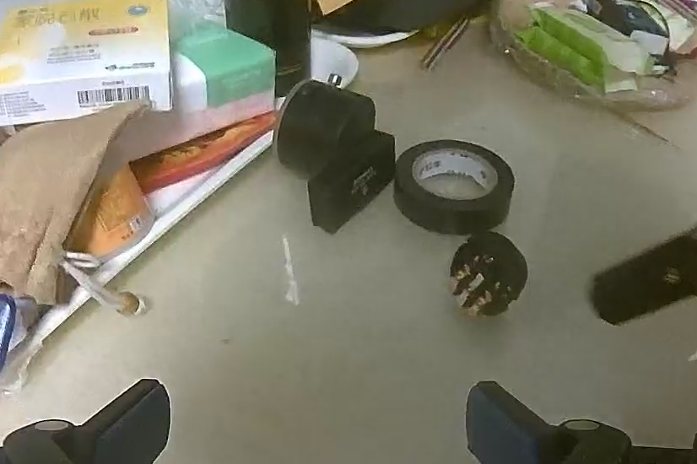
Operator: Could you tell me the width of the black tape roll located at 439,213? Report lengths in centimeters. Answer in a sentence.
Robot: The black tape roll located at 439,213 measures 6.9cm across.
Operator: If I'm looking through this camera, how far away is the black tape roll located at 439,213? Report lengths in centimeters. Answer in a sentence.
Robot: The range from the camera to the black tape roll located at 439,213 is 35.1cm.
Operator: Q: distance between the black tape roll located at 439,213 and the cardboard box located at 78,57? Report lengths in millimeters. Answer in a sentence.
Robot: The real-world distance between the black tape roll located at 439,213 and the cardboard box located at 78,57 is approximately 223mm.
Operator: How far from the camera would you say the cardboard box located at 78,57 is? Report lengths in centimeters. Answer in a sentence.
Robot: Looking through the camera, the cardboard box located at 78,57 is about 32.3cm away.
